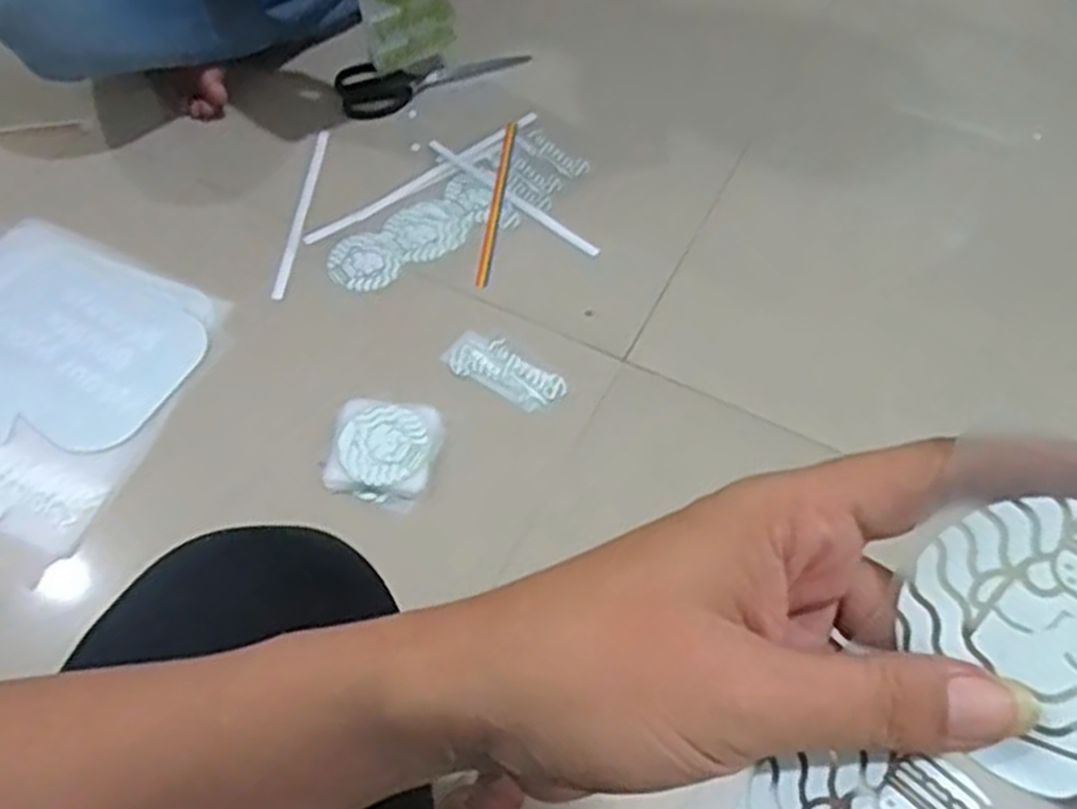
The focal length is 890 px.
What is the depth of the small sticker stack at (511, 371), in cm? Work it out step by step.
Edges: (453, 343), (561, 399)
Real span ~ 10.2 cm
Span in pixels = sqrt((561 - 453)**2 + (399 - 343)**2) = 122 px
Distance from the camera = focal length * real span / span in pixels = 890 * 10.2 / 122 = 74.4 cm
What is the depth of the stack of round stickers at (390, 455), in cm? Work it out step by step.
Edges: (406, 403), (376, 504)
Real span ~ 8.3 cm
Span in pixels = sqrt((406 - 376)**2 + (504 - 403)**2) = 105 px
Distance from the camera = focal length * real span / span in pixels = 890 * 8.3 / 105 = 70.4 cm
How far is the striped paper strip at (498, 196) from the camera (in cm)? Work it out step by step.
Edges: (511, 122), (479, 289)
Real span ~ 16.2 cm
Span in pixels = sqrt((511 - 479)**2 + (289 - 122)**2) = 170 px
Distance from the camera = focal length * real span / span in pixels = 890 * 16.2 / 170 = 84.8 cm
